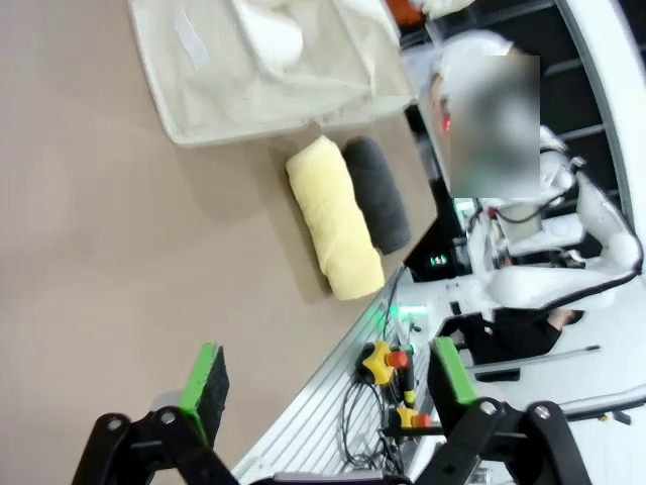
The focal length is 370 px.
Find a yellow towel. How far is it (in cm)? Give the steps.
Location: (319, 177)
Edge pixels: (307, 148), (362, 296)
Span in the image = √((362 - 307)² + (296 - 148)²) = 158 px
Actual span ≈ 21.0 cm
Distance = focal length × actual span / span in the image = 370 × 21.0 / 158 = 49.2 cm
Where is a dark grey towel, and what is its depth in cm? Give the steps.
Location: (378, 196)
Edge pixels: (356, 139), (397, 249)
Span in the image = √((397 - 356)² + (249 - 139)²) = 117 px
Actual span ≈ 20.5 cm
Distance = focal length × actual span / span in the image = 370 × 20.5 / 117 = 64.8 cm
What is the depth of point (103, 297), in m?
0.26
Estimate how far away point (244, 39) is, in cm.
27.1
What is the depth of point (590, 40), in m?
2.62
